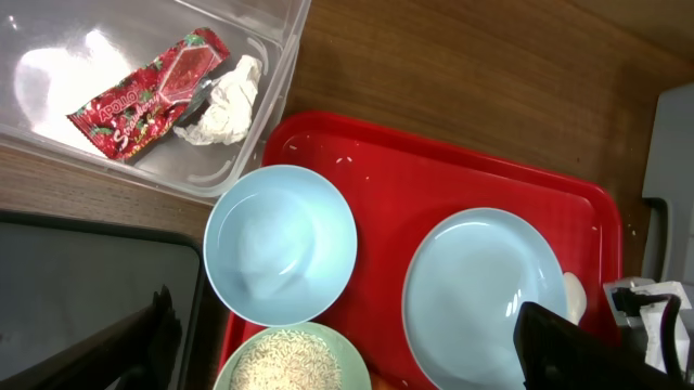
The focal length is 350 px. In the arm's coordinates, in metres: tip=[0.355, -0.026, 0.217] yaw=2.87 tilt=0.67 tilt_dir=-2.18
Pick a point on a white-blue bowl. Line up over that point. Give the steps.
White-blue bowl: at (280, 244)
Spot straight below the gripper: (282, 275)
Error right in the image ≈ -0.002 m
Error up in the image ≈ 0.026 m
Image right, in the arm's axes = (cos(yaw), sin(yaw)) = (cos(2.87), sin(2.87)) = (-0.963, 0.268)
Image up, in the arm's axes = (-sin(yaw), cos(yaw)) = (-0.268, -0.963)
Move = error right × image right + error up × image up = -0.002 × (-0.963, 0.268) + 0.026 × (-0.268, -0.963) = (-0.005, -0.026) m
New position = tip + move = (0.355, -0.026) + (-0.005, -0.026) = (0.350, -0.052) m
Length of the move = √((-0.005)² + (-0.026)²) = 0.026 m
Lined up already (within 0.02 m)? 0.026 ≥ 0.02, so no
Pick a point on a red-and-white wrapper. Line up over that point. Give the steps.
Red-and-white wrapper: at (153, 91)
Spot straight below the gripper: (282, 275)
Error right in the image ≈ -0.113 m
Error up in the image ≈ 0.151 m
Image right, in the arm's axes = (cos(yaw), sin(yaw)) = (cos(2.87), sin(2.87)) = (-0.963, 0.268)
Image up, in the arm's axes = (-sin(yaw), cos(yaw)) = (-0.268, -0.963)
Move = error right × image right + error up × image up = -0.113 × (-0.963, 0.268) + 0.151 × (-0.268, -0.963) = (0.068, -0.176) m
New position = tip + move = (0.355, -0.026) + (0.068, -0.176) = (0.423, -0.202) m
Length of the move = √(0.068² + (-0.176)²) = 0.189 m
Lined up already (within 0.02 m)? 0.189 ≥ 0.02, so no
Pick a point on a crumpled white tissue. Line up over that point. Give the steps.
Crumpled white tissue: at (222, 103)
Spot straight below the gripper: (282, 275)
Error right in the image ≈ -0.056 m
Error up in the image ≈ 0.141 m
Image right, in the arm's axes = (cos(yaw), sin(yaw)) = (cos(2.87), sin(2.87)) = (-0.963, 0.268)
Image up, in the arm's axes = (-sin(yaw), cos(yaw)) = (-0.268, -0.963)
Move = error right × image right + error up × image up = -0.056 × (-0.963, 0.268) + 0.141 × (-0.268, -0.963) = (0.016, -0.151) m
New position = tip + move = (0.355, -0.026) + (0.016, -0.151) = (0.371, -0.177) m
Length of the move = √(0.016² + (-0.151)²) = 0.152 m
Lined up already (within 0.02 m)? 0.152 ≥ 0.02, so no
